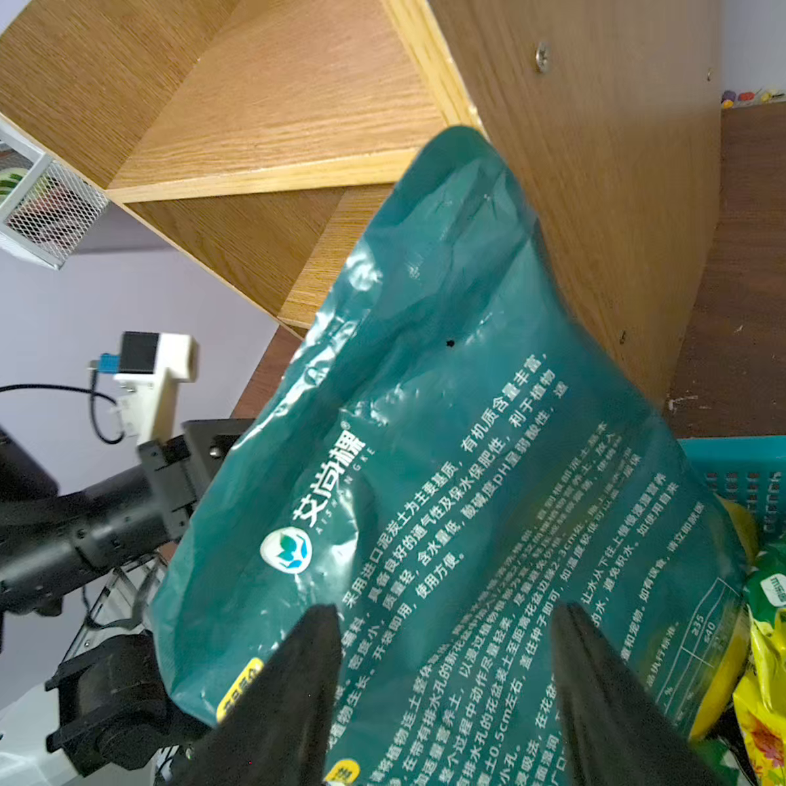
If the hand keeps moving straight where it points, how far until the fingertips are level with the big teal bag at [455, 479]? Approximately 5.7 centimetres
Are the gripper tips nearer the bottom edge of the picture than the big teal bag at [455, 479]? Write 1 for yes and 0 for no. 1
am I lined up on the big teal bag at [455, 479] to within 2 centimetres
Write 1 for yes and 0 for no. 1
